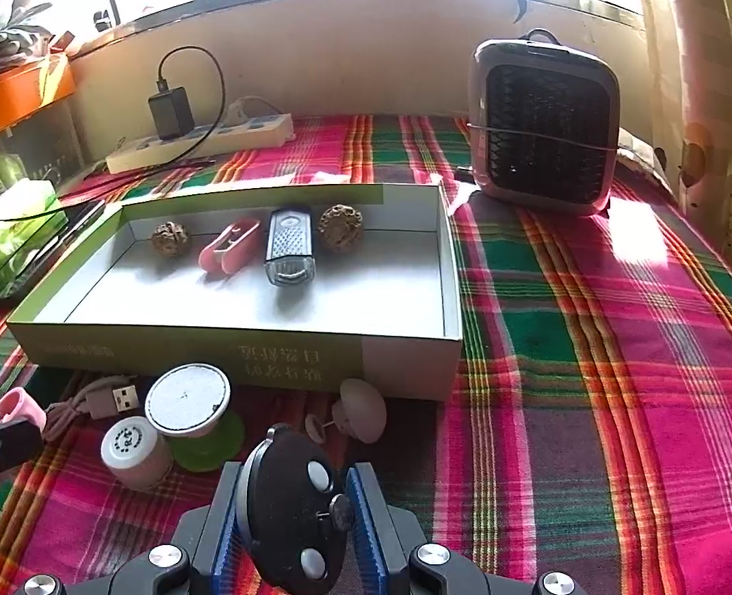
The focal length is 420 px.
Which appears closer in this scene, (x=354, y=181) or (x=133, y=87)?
(x=354, y=181)

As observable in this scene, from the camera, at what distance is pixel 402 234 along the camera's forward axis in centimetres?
28.2

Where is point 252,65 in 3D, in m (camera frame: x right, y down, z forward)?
(-0.145, -0.344, 0.530)

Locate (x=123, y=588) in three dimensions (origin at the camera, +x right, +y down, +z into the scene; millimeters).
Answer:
(-42, 51, 53)

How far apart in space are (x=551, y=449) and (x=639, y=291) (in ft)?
0.51

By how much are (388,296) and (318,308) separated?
0.128 ft

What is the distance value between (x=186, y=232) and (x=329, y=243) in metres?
0.11

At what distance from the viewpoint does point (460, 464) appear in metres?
0.15

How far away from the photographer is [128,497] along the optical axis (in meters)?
0.14

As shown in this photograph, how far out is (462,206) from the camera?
323mm

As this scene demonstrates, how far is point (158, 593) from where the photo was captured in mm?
55

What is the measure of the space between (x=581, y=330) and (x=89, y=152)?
2.450ft

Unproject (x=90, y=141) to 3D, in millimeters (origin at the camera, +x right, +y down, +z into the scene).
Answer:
(-450, -292, 577)

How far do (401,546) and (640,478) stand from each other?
13.0 cm

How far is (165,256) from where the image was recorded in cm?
27.9

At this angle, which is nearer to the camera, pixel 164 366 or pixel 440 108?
pixel 164 366

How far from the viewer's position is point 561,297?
9.12 inches

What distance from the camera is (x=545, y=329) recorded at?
0.21 metres

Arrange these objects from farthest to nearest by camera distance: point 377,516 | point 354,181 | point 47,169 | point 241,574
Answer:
point 47,169, point 354,181, point 241,574, point 377,516

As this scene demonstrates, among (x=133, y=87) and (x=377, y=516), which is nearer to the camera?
(x=377, y=516)

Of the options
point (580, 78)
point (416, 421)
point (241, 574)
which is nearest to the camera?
point (241, 574)

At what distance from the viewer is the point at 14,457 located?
0.363ft

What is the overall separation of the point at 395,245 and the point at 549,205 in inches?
5.54
